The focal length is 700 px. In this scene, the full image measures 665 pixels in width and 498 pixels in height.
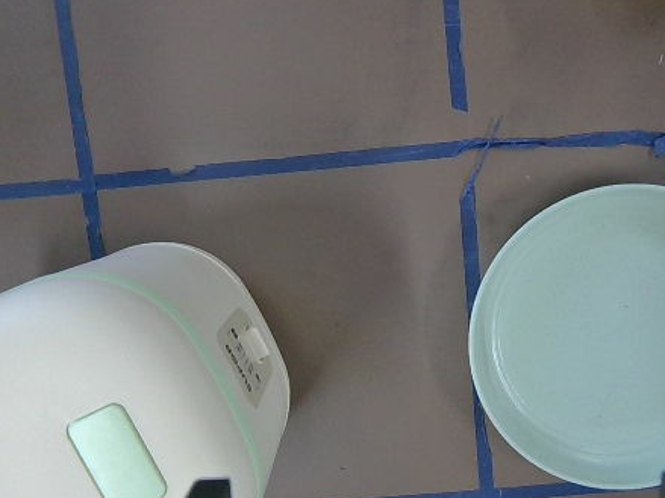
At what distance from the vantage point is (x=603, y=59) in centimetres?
42.9

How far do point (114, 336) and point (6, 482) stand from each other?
0.075 meters

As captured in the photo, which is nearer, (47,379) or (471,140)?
(47,379)

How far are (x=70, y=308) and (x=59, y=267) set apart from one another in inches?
7.80

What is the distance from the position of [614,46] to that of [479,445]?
0.280 metres

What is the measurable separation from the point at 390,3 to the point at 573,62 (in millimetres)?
122

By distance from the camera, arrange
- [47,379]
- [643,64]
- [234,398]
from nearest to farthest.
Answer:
[47,379], [234,398], [643,64]

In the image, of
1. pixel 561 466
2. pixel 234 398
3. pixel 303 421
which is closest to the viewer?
pixel 234 398

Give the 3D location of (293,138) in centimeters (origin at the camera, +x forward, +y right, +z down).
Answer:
(45.6, -2.5, -7.2)

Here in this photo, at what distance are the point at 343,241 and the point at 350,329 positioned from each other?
0.060m

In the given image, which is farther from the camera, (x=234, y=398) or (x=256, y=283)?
(x=256, y=283)

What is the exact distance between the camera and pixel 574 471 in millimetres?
456

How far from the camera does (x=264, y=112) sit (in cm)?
45.5

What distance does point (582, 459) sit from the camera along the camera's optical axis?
45.9 cm

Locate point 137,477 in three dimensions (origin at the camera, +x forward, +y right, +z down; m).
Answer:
(0.300, -0.080, 0.095)

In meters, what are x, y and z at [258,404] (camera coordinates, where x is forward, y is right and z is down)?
(0.364, -0.037, 0.080)

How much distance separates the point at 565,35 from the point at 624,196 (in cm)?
10.8

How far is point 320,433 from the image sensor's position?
488mm

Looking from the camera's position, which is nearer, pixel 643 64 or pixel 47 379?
pixel 47 379

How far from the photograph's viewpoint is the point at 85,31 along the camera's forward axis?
456 millimetres

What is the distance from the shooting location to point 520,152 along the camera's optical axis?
17.47 inches

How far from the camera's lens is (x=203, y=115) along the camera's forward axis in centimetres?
45.9

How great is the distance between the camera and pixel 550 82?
17.09 inches
